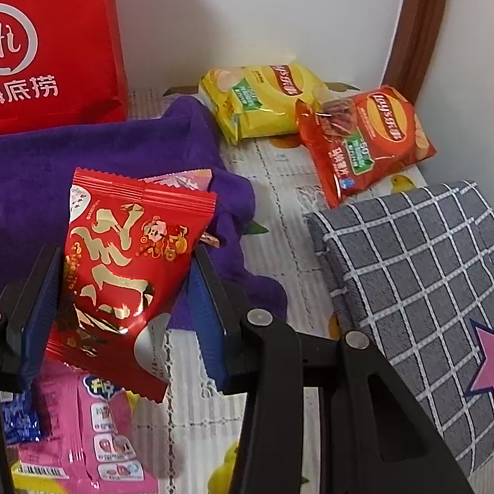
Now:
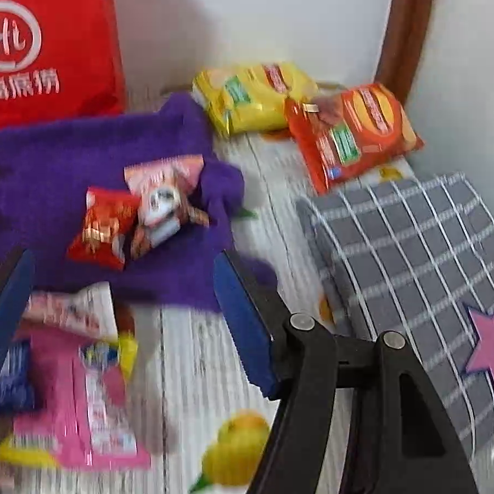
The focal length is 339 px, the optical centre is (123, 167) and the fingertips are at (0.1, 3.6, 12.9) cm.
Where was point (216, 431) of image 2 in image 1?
[223, 454]
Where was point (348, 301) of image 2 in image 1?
[359, 322]
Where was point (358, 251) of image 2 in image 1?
[369, 268]
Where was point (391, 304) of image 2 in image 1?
[401, 324]
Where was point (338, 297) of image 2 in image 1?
[349, 318]
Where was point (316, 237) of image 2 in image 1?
[327, 254]
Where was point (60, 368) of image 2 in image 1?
[65, 398]
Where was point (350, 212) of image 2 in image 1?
[362, 226]
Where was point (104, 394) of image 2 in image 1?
[110, 424]
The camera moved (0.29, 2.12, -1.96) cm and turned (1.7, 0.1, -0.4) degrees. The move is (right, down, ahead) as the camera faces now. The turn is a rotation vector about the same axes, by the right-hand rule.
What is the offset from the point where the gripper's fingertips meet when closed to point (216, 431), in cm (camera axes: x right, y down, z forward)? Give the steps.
Same point in image 1: (223, 454)
Lens distortion: too large to triangulate
Depth by eye ~ 18.4 cm
Right of the camera ~ 6.7 cm
Down from the camera ~ 19.2 cm
Offset = (right, down, depth) - fingertips = (6.7, 19.2, 18.4) - (0.1, 3.6, 12.9) = (6.6, 15.6, 5.5) cm
Between the fingers? no
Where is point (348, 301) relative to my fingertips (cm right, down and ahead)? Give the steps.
Same point in image 1: (359, 322)
Lens distortion: too large to triangulate
Depth by eye ~ 21.2 cm
Right of the camera ~ 18.0 cm
Down from the camera ~ 10.8 cm
Offset = (right, down, depth) - fingertips = (18.0, 10.8, 21.2) - (0.1, 3.6, 12.9) = (17.9, 7.2, 8.3) cm
Between the fingers? no
